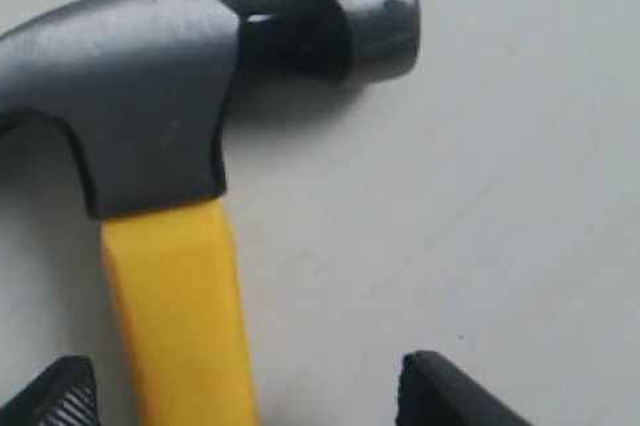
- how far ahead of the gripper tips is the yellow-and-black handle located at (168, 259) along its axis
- 0.008 metres
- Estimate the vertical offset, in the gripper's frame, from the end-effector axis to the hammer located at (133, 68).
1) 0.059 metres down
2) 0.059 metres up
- 2
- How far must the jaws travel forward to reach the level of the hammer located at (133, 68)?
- 0.011 metres
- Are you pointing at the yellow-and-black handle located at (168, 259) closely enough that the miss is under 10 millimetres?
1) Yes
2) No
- 2
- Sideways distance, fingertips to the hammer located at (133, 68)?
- 0.020 metres to the left
